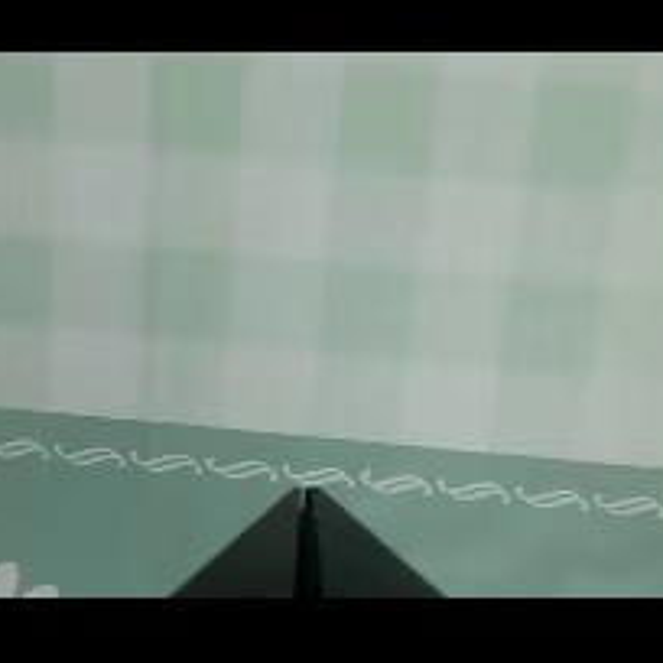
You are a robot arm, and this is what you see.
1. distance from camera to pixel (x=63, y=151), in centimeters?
approximately 32.8cm
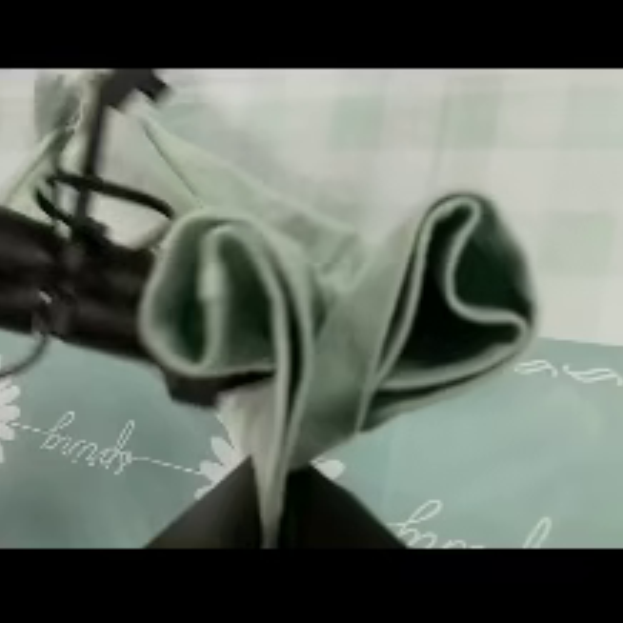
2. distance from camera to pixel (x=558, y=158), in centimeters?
approximately 42.1cm
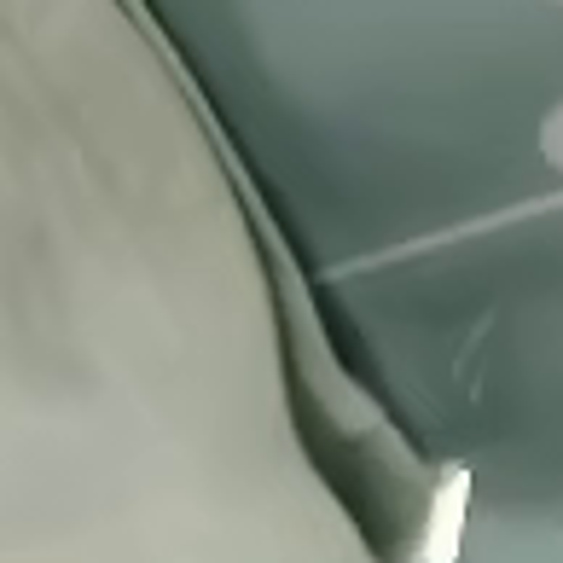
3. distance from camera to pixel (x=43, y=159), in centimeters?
approximately 18.1cm
